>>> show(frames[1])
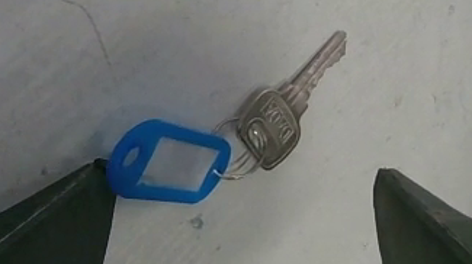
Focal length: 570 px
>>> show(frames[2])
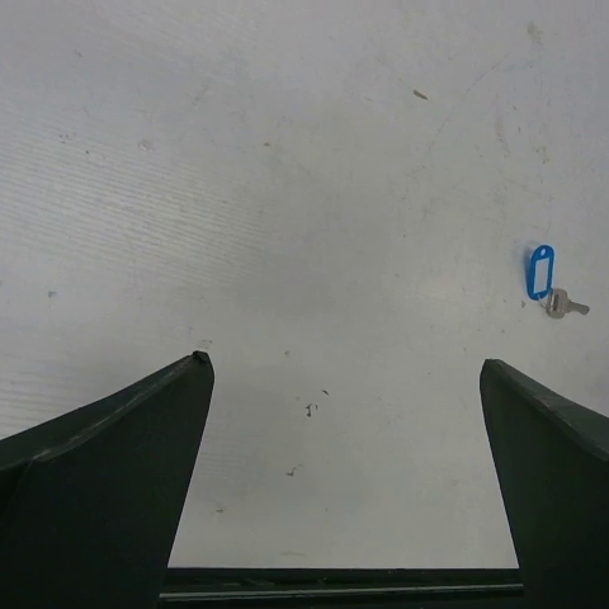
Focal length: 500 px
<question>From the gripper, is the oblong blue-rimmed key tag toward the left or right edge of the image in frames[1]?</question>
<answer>Left</answer>
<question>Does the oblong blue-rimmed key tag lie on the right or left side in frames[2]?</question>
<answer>Right</answer>
